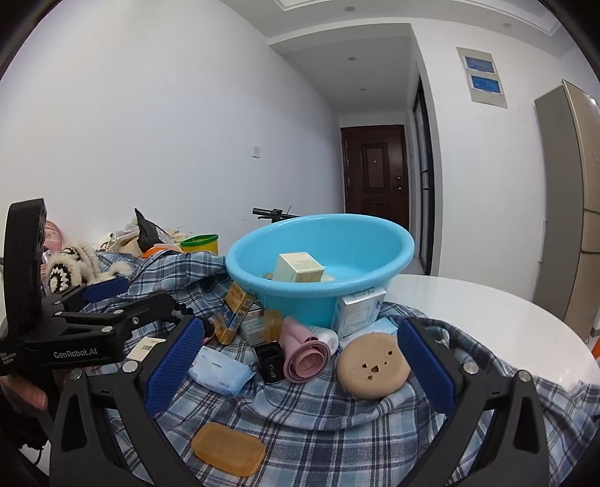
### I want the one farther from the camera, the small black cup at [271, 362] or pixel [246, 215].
Pixel [246, 215].

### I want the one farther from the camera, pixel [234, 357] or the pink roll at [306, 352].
Pixel [234, 357].

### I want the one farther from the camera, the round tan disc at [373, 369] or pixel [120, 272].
Pixel [120, 272].

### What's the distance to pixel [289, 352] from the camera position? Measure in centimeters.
Roughly 23.0cm.

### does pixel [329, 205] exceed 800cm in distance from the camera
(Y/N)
N.

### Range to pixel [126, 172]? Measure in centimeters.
Roughly 66.8cm.

